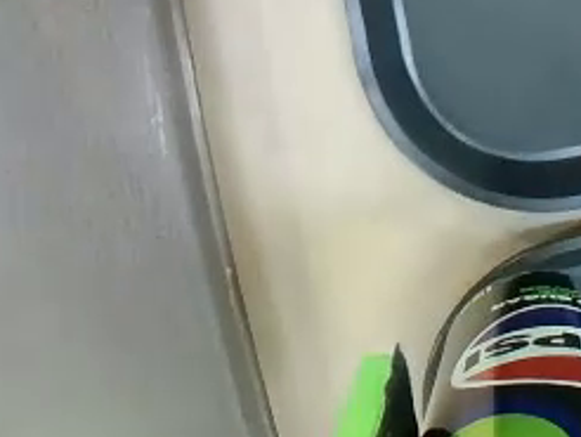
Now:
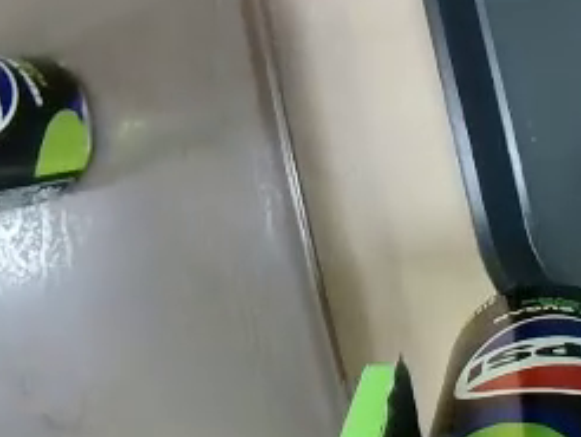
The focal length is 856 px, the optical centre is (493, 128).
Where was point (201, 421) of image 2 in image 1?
[68, 260]
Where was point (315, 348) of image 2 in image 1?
[187, 175]
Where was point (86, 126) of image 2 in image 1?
out of view
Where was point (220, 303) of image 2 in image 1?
[92, 131]
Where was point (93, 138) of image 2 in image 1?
out of view
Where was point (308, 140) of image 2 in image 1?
out of view
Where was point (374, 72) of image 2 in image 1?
out of view
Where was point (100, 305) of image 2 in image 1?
out of view
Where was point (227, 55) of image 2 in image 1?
out of view
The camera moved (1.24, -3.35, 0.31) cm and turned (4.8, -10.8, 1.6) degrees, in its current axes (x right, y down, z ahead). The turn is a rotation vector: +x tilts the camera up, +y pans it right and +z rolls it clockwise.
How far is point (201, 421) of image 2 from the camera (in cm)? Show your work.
Match in image 1: (68, 260)
Lens distortion: too large to triangulate
Depth ≈ 28.7 cm
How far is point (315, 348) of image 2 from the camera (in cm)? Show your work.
Match in image 1: (187, 175)
Lens distortion: too large to triangulate
Depth ≈ 27.9 cm
